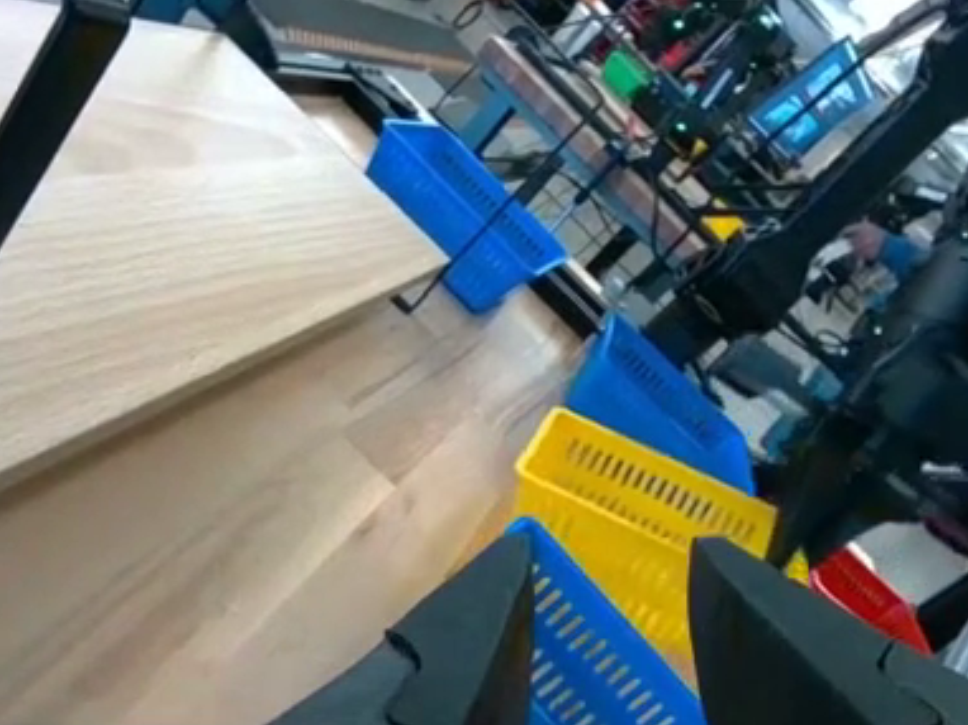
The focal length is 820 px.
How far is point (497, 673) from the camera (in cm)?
7.0
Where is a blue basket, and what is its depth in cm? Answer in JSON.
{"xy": [429, 173], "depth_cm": 56.8}
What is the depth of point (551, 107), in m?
1.63
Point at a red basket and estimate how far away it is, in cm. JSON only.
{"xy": [845, 579], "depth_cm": 71.3}
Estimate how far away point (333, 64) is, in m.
0.71
